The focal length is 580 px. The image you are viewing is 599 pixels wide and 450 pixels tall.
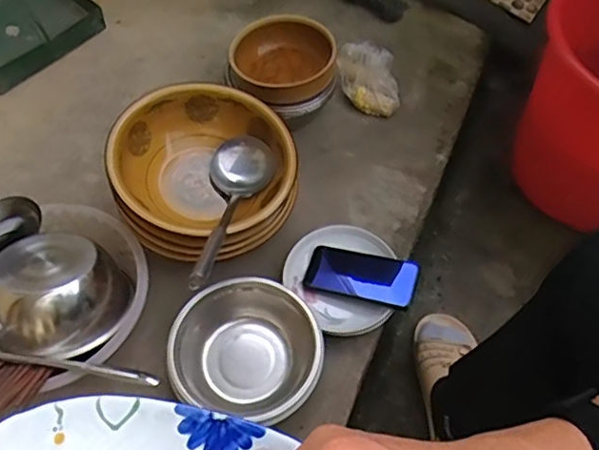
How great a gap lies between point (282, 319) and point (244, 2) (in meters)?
0.763

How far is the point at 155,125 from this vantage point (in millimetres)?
878

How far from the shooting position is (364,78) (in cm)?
106.6

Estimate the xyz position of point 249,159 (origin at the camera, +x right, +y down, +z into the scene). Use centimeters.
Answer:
(-7.4, -9.7, 87.2)

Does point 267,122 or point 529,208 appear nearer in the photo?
point 267,122

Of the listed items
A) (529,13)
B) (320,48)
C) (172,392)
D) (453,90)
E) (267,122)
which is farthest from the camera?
(529,13)

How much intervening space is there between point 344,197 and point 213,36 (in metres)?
0.441

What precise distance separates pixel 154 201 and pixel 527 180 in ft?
2.790

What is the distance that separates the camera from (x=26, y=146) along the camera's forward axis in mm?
1048

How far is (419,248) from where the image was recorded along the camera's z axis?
103.6 centimetres

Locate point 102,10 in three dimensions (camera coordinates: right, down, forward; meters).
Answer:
(-0.393, -0.428, 1.196)

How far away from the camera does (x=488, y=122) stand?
4.182 ft

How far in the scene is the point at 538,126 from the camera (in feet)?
3.728

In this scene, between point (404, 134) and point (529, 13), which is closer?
point (404, 134)

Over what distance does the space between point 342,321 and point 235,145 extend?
30.4 cm

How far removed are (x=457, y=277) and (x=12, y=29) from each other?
0.975 meters

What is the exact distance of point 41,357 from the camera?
741 mm

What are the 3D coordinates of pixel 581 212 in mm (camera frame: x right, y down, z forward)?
(623, -28, 1257)

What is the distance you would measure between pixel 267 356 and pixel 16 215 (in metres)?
0.384

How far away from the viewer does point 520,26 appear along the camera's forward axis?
122.6 centimetres

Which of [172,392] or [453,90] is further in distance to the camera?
[453,90]

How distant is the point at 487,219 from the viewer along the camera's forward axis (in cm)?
106.3

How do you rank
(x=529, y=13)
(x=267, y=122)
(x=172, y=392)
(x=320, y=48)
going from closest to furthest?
1. (x=172, y=392)
2. (x=267, y=122)
3. (x=320, y=48)
4. (x=529, y=13)
